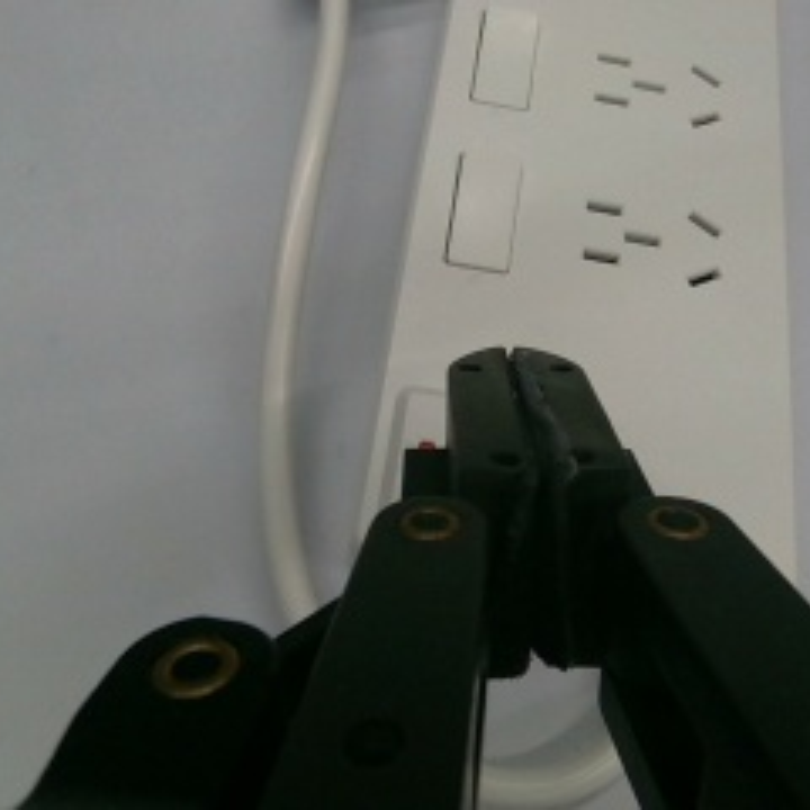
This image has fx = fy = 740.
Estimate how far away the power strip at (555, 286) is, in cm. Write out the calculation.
Actual size ≈ 8.4 cm
Opposite edges: (403, 286), (784, 286)
Size in pixels = 784 - 403 = 381 px
Depth = focal length · actual size / size in pixels = 740 · 8.4 / 381 = 16.3 cm
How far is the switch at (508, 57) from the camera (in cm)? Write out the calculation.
Actual size ≈ 1.3 cm
Opposite edges: (477, 53), (530, 61)
Size in pixels = √((530 - 477)² + (61 - 53)²) = 54 px
Depth = focal length · actual size / size in pixels = 740 · 1.3 / 54 = 17.8 cm
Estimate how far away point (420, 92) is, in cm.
19.9
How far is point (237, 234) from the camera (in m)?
0.178
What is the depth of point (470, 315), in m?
0.150
